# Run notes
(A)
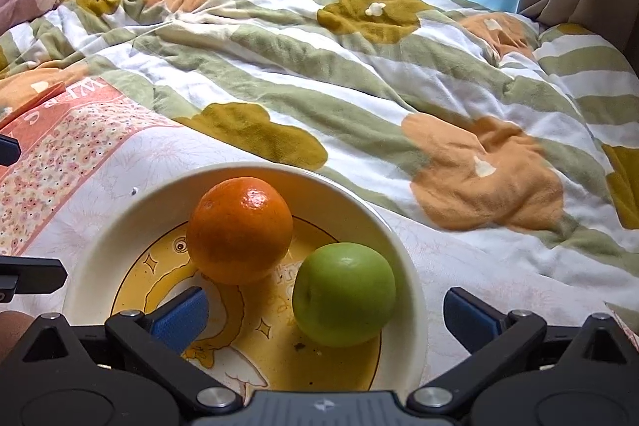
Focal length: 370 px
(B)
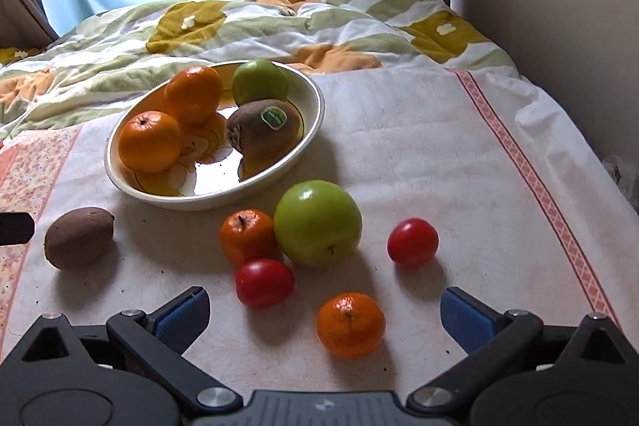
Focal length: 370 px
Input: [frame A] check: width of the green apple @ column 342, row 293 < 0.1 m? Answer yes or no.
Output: Yes
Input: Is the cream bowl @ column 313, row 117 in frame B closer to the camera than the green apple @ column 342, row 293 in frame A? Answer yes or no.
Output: No
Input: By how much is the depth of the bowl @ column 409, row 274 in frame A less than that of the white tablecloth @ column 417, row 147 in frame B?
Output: 0.123 m
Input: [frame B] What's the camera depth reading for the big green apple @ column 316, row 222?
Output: 0.210 m
